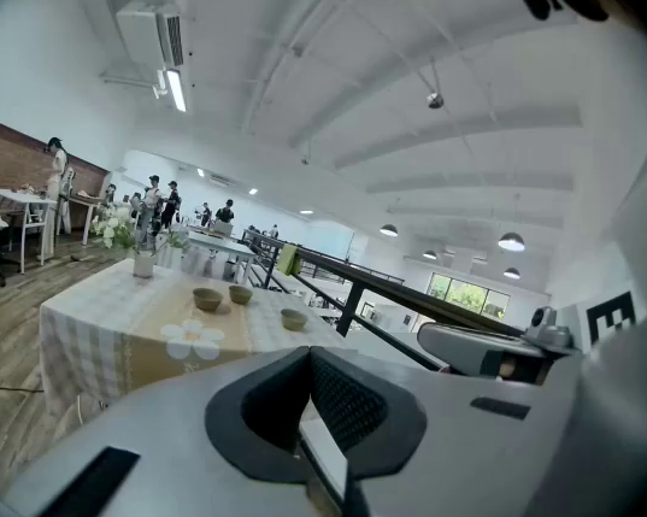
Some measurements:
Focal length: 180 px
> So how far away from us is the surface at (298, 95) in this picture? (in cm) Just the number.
251.3
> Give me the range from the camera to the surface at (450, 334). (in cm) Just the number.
12.7
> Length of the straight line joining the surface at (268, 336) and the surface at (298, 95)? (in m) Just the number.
3.665
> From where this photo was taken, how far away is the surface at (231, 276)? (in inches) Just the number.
126.8
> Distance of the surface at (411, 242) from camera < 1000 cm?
Yes.
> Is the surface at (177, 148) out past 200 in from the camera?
No.
